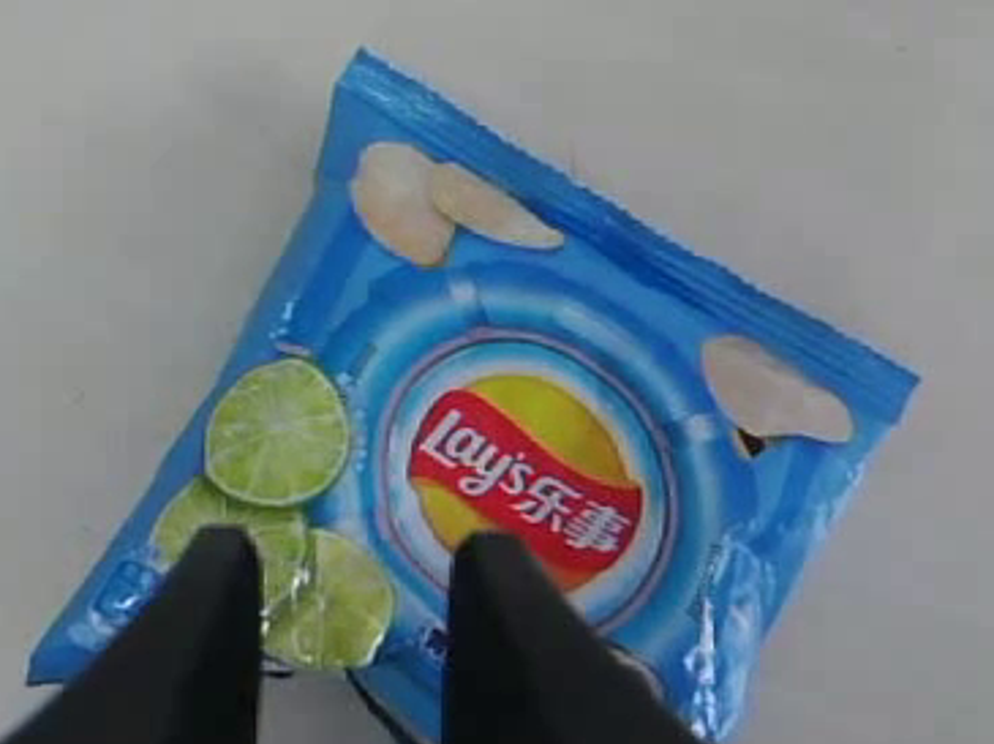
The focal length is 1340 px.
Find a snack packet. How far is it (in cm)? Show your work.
Location: (472, 350)
Edge pixels: (220, 378), (751, 663)
Size in the image = √((751 - 220)² + (663 - 378)²) = 603 px
Actual size ≈ 11.1 cm
Distance from the camera = focal length × actual size / size in the image = 1340 × 11.1 / 603 = 24.7 cm
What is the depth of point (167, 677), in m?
0.088
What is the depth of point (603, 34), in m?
0.293
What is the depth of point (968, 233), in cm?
29.8
